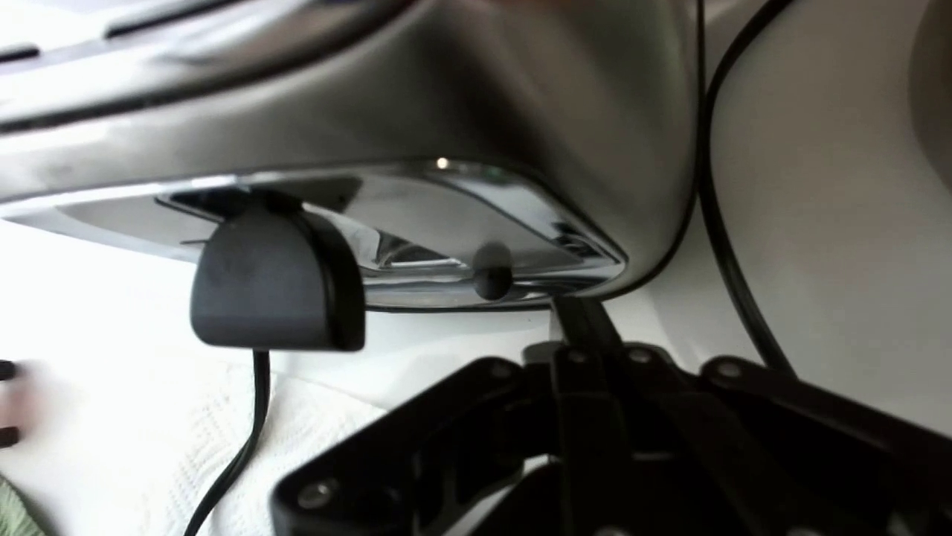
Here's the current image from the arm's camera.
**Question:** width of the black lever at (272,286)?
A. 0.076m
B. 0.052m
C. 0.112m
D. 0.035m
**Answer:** D

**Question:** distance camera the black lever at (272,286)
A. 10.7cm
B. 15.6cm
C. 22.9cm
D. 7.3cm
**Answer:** A

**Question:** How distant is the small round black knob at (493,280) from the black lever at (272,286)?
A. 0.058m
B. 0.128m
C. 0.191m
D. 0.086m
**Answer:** D

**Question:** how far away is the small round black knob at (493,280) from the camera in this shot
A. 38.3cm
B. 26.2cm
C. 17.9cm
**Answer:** C

